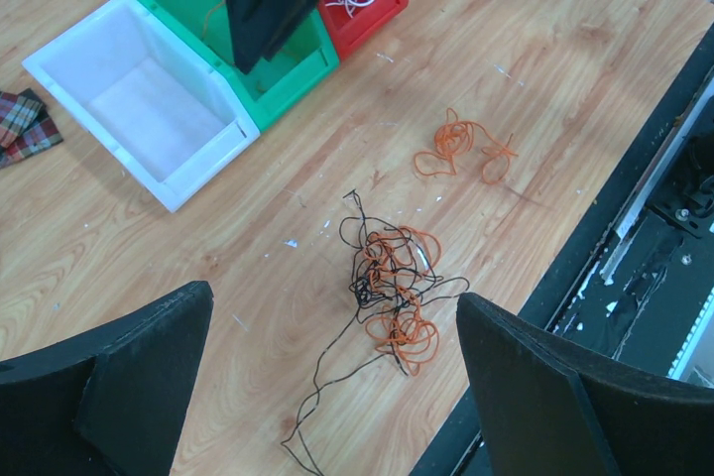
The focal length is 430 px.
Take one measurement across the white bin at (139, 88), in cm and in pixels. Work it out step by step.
Actual size ≈ 12.1 cm
Edge pixels: (99, 140), (191, 48)
Size in the image = √((191 - 99)² + (140 - 48)²) = 130 px
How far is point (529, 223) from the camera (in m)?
0.468
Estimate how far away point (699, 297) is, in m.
0.456
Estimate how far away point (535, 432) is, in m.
0.090
